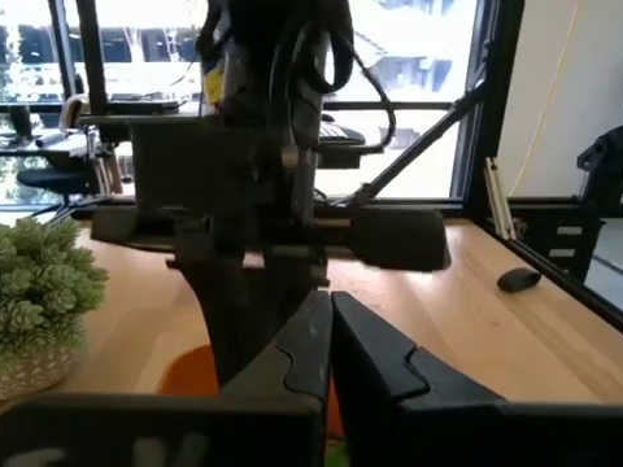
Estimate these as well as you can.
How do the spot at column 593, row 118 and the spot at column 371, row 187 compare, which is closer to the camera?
spot at column 371, row 187

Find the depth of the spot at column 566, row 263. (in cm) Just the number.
81.5

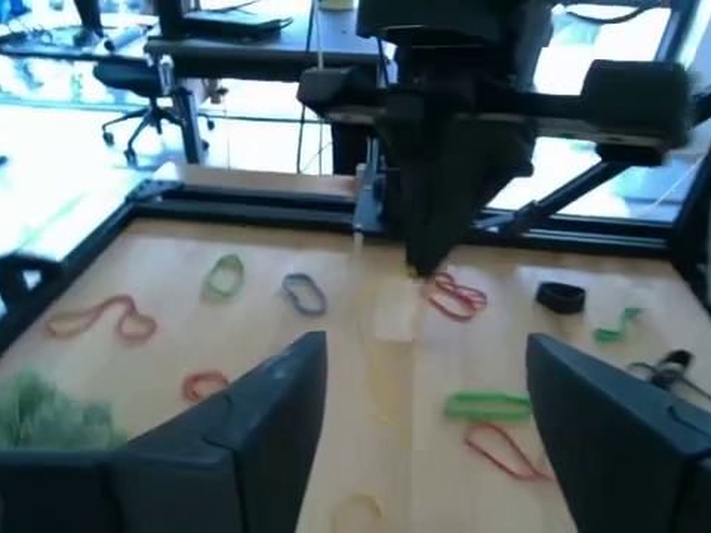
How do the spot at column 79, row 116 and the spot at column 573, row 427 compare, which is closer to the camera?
spot at column 573, row 427

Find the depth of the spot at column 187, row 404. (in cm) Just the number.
40.8

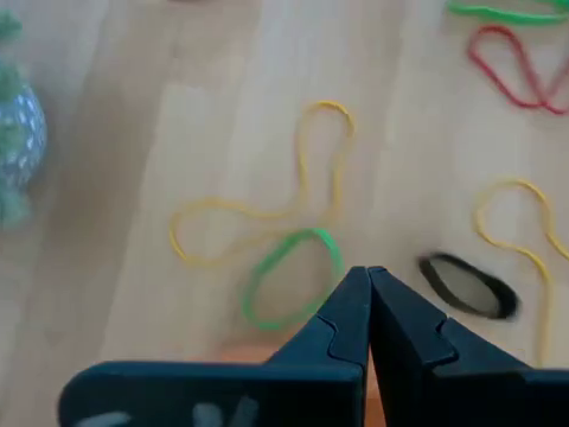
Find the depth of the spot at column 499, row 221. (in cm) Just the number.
22.8

